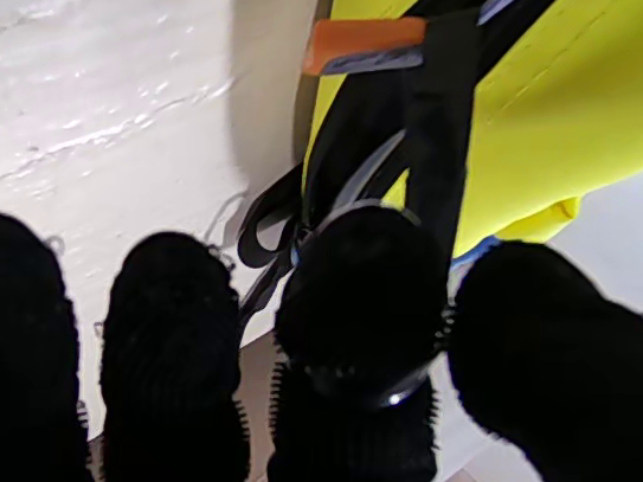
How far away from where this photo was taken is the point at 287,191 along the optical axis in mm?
274

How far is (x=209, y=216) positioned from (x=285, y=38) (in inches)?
3.32

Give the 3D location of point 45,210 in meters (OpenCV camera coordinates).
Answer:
(-0.080, -0.009, 0.178)

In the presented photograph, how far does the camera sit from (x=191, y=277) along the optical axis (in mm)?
91

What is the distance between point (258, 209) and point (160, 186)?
0.068 meters

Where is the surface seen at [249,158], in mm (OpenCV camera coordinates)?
(-28, -31, 242)

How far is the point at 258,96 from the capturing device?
0.212m

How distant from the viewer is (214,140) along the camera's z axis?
0.701ft

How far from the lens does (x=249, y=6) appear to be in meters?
0.175

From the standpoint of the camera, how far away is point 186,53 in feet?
0.560

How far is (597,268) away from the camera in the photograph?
781 millimetres

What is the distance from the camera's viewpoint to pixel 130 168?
193 mm

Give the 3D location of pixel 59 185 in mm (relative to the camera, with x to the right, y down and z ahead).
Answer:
(-74, -16, 174)

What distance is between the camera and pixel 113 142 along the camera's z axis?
0.578 ft
